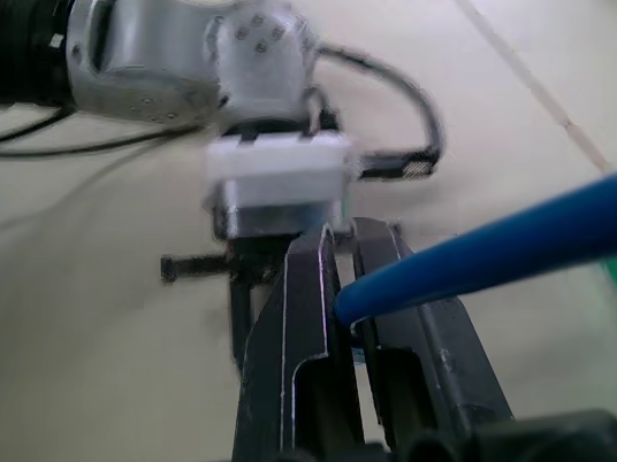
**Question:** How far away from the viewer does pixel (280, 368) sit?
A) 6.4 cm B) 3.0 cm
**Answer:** A

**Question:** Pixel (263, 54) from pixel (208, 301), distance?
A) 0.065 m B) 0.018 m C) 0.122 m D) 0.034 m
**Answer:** C

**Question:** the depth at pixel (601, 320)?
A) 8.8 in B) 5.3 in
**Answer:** A

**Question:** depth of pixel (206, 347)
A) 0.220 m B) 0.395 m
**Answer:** A

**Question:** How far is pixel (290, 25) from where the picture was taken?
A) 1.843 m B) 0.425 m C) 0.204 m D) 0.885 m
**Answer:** C

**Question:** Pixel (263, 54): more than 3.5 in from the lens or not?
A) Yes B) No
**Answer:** A

